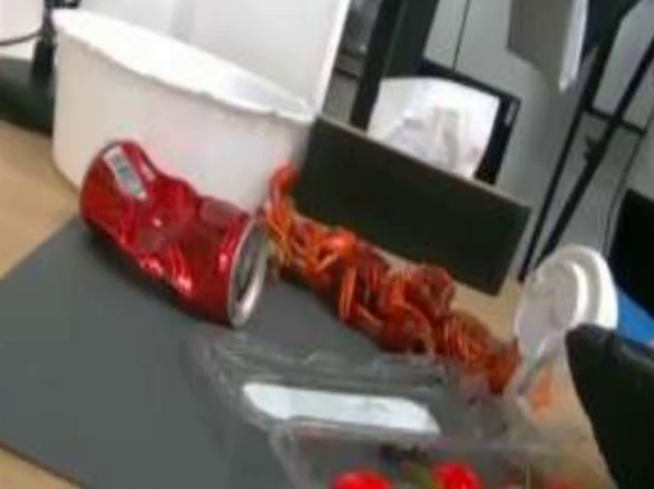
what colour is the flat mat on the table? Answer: dark grey
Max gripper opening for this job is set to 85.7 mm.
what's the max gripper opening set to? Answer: The max gripper opening is set to 85.7 mm.
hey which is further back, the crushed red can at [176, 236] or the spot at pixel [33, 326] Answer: It would be the crushed red can at [176, 236].
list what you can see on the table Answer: A dented drink can, a big white tub, a pile of orange-red crayfish-like pieces, a clear plastic container with red items, a dark board and a white-lidded container.
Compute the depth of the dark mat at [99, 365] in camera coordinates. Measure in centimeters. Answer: Approximately 35.4 centimeters.
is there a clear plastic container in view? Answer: Yes, there's a clear plastic container near the bottom of the view.
